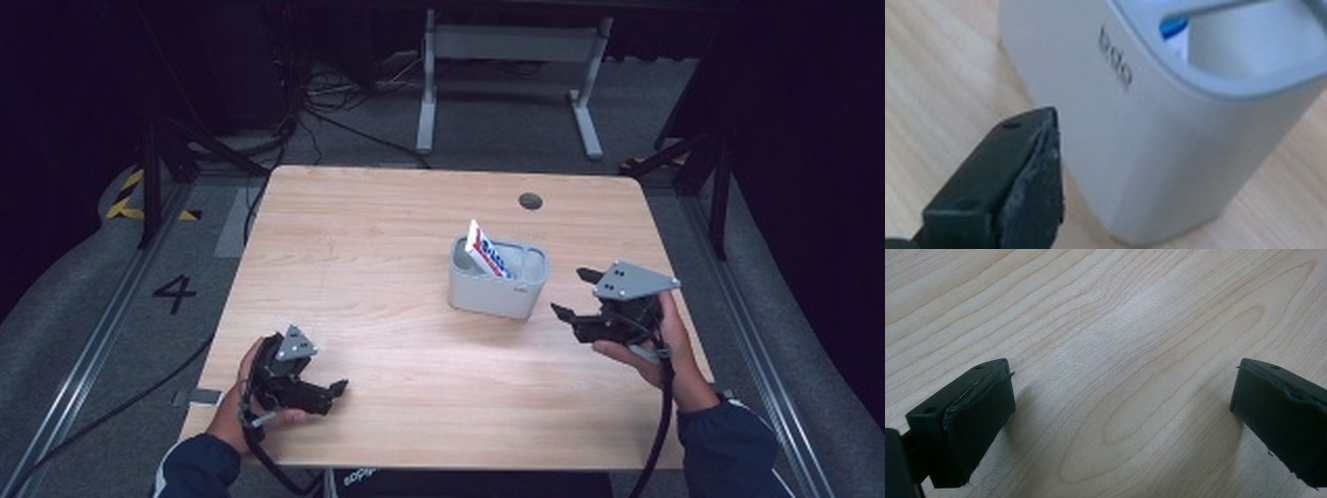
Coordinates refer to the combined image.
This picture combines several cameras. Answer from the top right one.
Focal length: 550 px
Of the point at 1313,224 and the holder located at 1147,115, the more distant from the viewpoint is the point at 1313,224.
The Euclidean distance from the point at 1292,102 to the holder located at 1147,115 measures 4 centimetres.
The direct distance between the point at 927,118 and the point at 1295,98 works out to 17 centimetres.
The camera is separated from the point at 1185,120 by 16 centimetres.
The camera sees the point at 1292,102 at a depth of 16 centimetres.
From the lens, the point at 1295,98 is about 16 centimetres away.
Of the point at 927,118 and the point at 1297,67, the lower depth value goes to the point at 1297,67.
